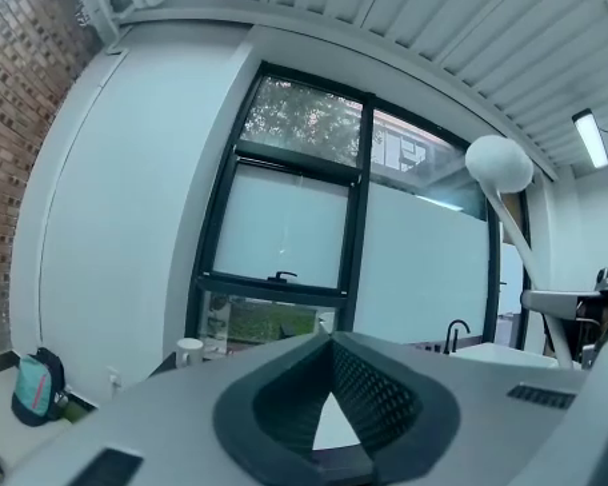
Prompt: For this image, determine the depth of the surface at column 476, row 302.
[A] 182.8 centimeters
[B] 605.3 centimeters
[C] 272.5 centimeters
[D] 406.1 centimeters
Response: [A]

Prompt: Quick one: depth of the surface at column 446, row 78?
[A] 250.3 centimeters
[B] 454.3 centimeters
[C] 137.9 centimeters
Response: [C]

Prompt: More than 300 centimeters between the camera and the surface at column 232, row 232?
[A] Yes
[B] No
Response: [B]

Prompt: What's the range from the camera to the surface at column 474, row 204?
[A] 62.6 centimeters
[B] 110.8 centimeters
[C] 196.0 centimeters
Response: [C]

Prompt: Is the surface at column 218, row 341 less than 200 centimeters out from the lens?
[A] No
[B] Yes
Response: [B]

